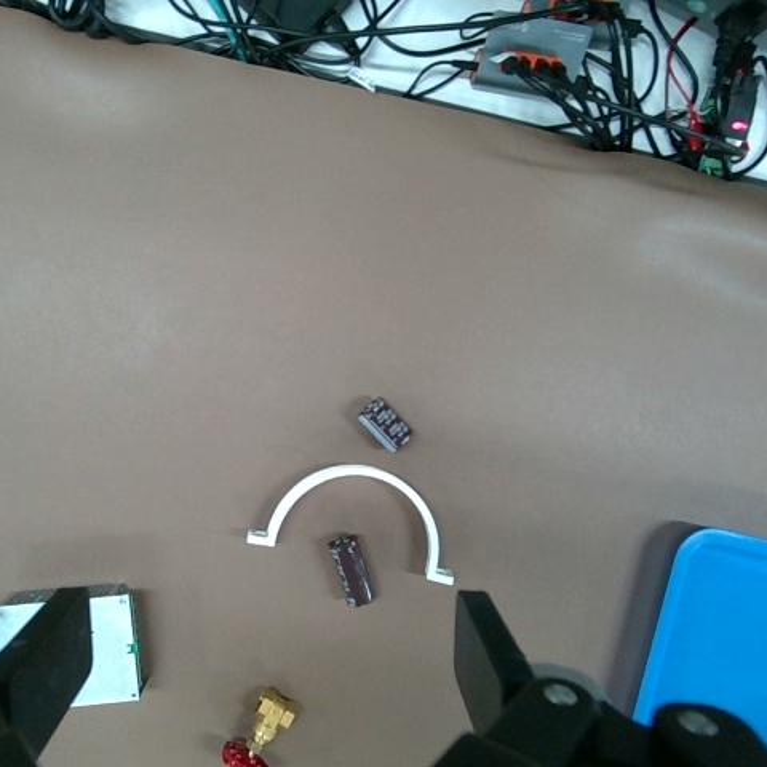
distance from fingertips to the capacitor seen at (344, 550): 42.5 cm.
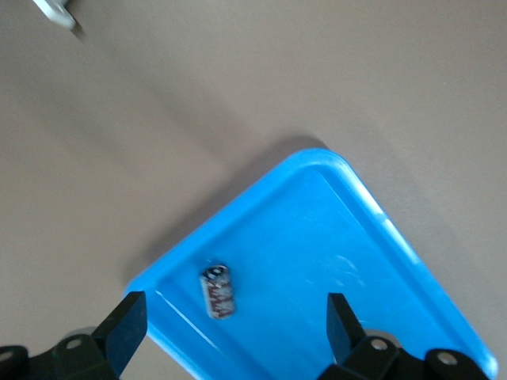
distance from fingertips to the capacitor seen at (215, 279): 13.6 cm.
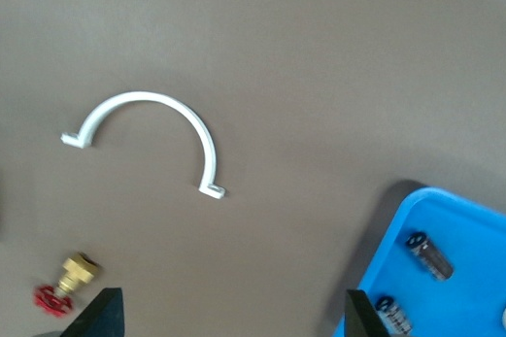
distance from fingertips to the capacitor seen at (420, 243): 35.9 cm.
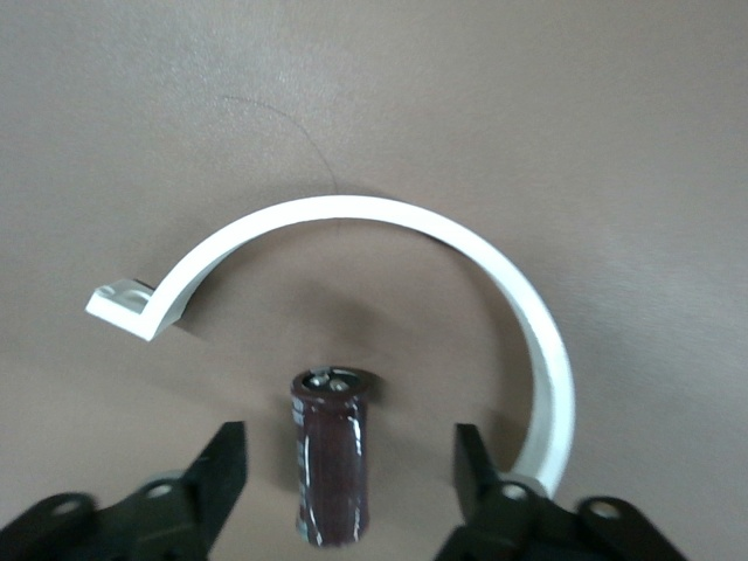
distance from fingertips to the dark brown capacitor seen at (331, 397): 2.3 cm.
